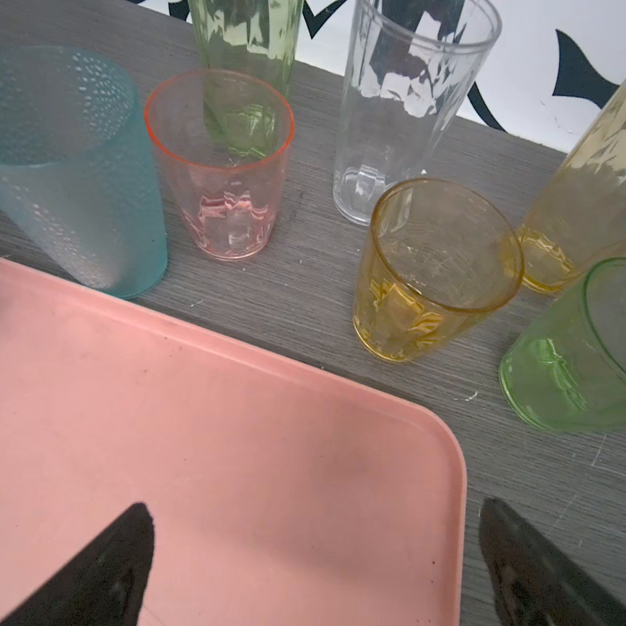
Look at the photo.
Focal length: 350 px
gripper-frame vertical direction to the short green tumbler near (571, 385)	Down
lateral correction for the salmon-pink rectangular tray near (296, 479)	Left
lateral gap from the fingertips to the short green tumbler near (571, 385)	14.2 cm to the right
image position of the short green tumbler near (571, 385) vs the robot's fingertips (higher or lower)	Higher
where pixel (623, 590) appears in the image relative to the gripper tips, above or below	Below
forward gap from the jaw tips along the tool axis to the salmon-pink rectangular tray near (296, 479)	8.0 cm
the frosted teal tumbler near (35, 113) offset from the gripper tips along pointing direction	14.8 cm
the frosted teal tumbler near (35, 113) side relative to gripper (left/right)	Left
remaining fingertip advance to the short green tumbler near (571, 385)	9.3 cm
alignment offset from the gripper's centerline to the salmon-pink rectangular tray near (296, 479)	1.1 cm to the left; 8.4 cm down
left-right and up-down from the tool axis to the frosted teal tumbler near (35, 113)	14.5 cm to the left; 9.3 cm up
